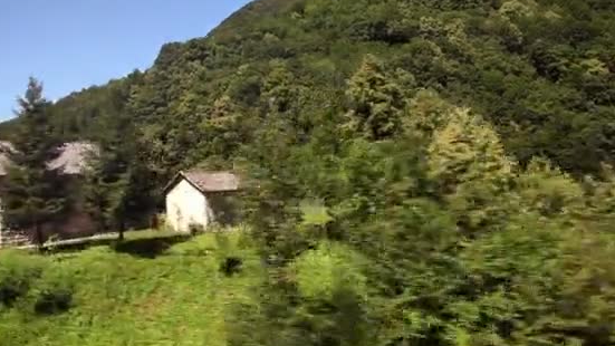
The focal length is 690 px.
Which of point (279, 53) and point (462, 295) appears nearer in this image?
point (462, 295)

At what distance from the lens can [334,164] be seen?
959cm

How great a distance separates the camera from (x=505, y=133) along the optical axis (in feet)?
179

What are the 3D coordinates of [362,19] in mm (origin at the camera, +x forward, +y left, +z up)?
(78431, -6238, 17518)

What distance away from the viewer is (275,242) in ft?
30.8

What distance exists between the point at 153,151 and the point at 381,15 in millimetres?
43273

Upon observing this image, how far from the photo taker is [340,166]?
931cm

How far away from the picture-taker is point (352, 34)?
77785 millimetres

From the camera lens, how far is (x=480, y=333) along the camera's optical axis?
736 centimetres

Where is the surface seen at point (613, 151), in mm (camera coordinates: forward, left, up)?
(50011, -22115, 1575)

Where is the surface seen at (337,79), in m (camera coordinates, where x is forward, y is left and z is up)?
(63.09, -2.76, 8.56)

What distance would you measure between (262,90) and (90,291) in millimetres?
45920

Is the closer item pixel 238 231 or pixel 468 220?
pixel 468 220

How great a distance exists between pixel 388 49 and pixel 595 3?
942 inches

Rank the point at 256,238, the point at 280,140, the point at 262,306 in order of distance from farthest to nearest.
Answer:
1. the point at 280,140
2. the point at 256,238
3. the point at 262,306

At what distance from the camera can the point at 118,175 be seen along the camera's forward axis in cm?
2699

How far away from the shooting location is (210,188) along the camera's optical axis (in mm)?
33174

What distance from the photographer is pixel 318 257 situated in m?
8.91

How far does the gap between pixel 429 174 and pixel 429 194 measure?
244 millimetres

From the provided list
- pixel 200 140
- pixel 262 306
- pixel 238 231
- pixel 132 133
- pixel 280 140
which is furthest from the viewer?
pixel 200 140

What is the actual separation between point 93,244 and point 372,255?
2049cm

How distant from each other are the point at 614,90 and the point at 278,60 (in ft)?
110

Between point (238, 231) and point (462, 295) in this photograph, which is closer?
point (462, 295)
